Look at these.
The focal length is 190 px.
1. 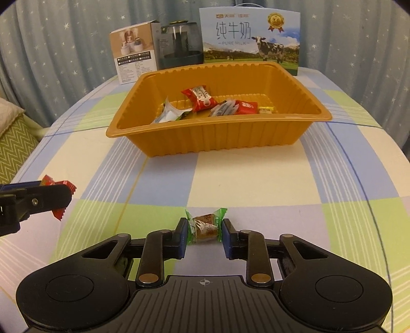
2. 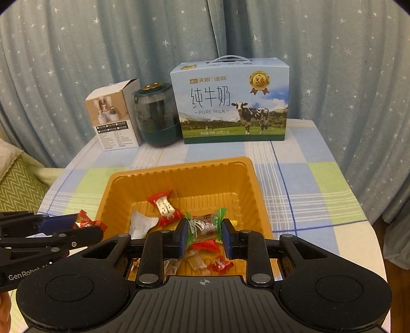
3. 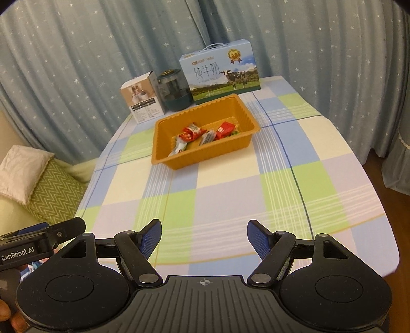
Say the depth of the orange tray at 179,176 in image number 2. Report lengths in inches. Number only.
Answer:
13.6
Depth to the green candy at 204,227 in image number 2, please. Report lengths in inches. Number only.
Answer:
5.4
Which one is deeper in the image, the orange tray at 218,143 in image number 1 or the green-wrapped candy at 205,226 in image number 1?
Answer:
orange tray
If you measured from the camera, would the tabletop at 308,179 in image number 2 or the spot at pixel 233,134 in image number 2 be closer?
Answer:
tabletop at 308,179 in image number 2
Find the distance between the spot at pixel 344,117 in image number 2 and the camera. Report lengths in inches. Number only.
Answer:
22.3
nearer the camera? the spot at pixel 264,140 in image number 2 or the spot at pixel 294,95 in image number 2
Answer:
spot at pixel 264,140 in image number 2
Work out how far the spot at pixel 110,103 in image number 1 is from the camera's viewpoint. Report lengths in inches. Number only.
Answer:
16.1
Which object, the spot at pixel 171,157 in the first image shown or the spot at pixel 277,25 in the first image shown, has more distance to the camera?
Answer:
spot at pixel 277,25 in the first image shown
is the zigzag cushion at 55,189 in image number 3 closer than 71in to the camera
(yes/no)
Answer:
yes
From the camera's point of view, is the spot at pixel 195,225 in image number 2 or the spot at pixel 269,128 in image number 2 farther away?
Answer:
spot at pixel 269,128 in image number 2
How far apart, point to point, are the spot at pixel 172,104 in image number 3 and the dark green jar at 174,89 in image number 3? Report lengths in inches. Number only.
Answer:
2.4
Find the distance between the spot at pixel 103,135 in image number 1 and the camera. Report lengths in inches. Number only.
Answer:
12.4
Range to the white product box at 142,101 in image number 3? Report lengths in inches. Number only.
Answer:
28.4
